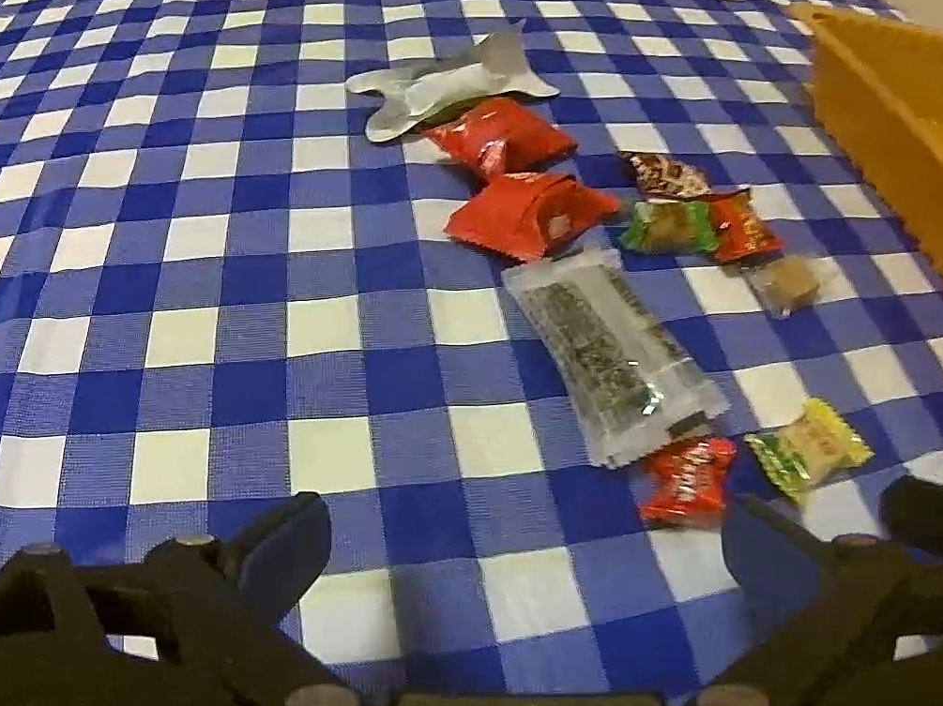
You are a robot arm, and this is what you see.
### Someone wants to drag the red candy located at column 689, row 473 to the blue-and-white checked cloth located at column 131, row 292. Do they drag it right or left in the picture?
left

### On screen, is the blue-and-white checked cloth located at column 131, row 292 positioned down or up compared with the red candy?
up

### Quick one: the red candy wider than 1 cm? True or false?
True.

